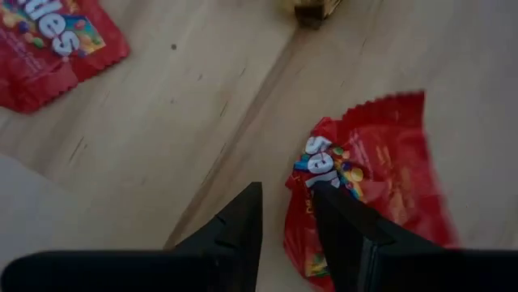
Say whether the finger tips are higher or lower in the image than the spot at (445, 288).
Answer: Higher.
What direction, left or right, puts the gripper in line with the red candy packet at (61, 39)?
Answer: Left.
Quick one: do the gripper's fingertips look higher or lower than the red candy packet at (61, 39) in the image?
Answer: Lower.
